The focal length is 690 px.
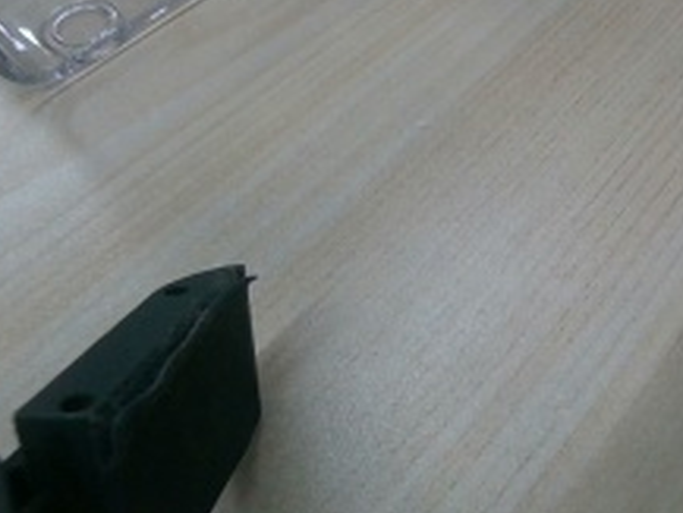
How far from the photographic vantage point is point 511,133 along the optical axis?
0.444 feet

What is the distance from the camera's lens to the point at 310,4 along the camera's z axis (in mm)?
161

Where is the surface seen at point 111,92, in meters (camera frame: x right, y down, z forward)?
(-0.047, -0.035, 0.155)

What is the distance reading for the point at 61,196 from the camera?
14.3 centimetres

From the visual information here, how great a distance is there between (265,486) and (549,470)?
0.044m

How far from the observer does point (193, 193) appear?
0.455 feet

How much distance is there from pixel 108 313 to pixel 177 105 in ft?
0.156

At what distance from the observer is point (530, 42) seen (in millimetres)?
147

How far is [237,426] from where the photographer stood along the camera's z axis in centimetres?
9.4

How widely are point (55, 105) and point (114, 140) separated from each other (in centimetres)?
1.8

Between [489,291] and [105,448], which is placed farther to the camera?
[489,291]

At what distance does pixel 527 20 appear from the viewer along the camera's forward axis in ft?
0.493

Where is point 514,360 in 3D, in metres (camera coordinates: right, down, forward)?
(0.029, 0.018, 0.112)

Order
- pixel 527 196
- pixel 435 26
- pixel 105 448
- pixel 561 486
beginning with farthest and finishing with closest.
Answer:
1. pixel 435 26
2. pixel 527 196
3. pixel 561 486
4. pixel 105 448

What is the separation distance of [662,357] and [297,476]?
63 millimetres

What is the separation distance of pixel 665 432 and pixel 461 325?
0.038 meters

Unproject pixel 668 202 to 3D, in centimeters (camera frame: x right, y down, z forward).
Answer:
(6.2, -1.0, 12.2)

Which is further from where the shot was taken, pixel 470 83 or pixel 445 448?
pixel 470 83

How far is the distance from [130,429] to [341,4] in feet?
0.393

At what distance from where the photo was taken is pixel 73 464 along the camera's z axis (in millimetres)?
66

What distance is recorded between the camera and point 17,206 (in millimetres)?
143

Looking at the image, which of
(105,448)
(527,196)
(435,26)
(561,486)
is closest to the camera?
(105,448)

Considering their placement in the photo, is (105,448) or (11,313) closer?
(105,448)
